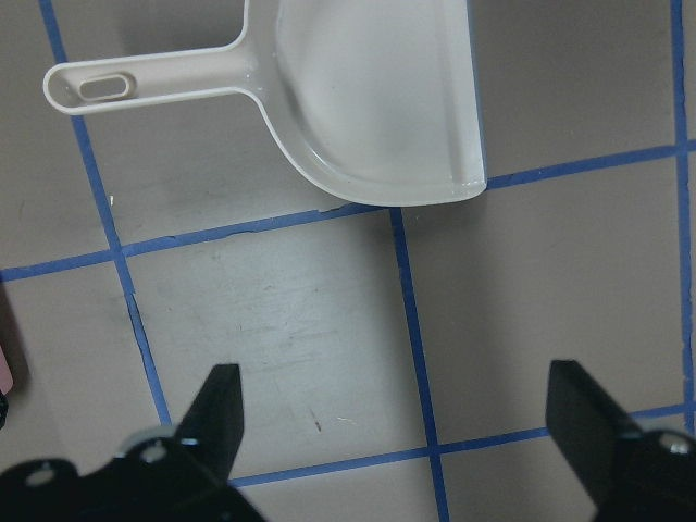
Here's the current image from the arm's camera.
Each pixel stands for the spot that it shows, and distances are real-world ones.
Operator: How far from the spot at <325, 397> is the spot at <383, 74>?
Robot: Around 27.9 cm.
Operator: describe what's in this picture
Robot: A white dustpan lies on a grey surface marked with a grid of blue tape, with two black gripper fingers at the bottom and a bit of something pink at the left edge.
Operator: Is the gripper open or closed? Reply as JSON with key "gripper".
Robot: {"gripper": "open"}
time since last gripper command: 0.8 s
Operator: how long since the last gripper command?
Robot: 0.8 s
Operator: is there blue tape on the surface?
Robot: Yes, there is.
